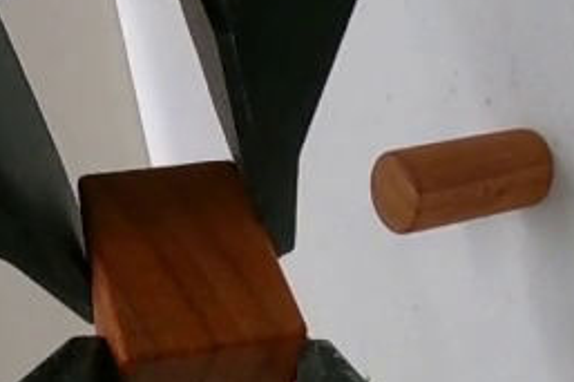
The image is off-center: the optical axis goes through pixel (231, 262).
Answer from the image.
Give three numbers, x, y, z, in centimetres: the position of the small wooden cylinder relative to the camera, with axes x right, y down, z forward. 7.5, -2.7, 29.1
